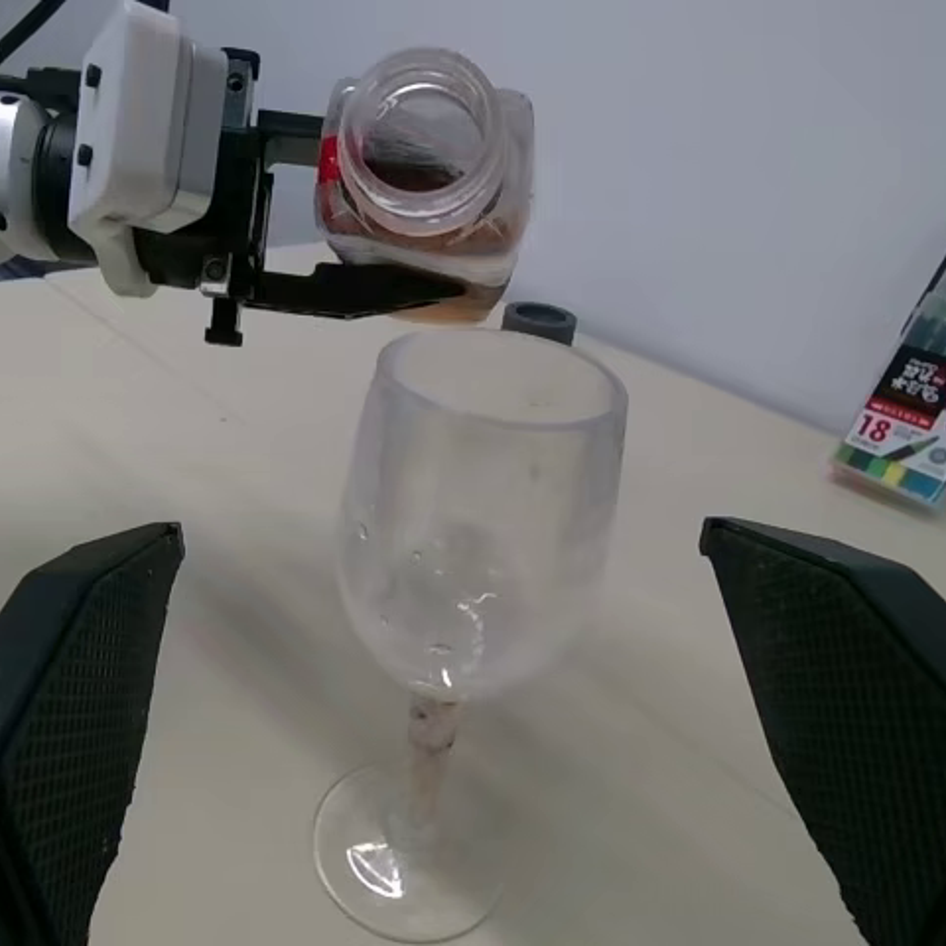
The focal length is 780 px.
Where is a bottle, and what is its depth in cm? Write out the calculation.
Location: (426, 156)
Edges: (413, 269), (443, 50)
Size in the image = sqrt((443 - 413)**2 + (269 - 50)**2) = 221 px
Actual size ~ 5.8 cm
Distance = focal length * actual size / size in the image = 780 * 5.8 / 221 = 20.5 cm
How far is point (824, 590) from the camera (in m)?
0.078
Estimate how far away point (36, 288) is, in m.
0.709
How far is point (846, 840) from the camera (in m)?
0.074
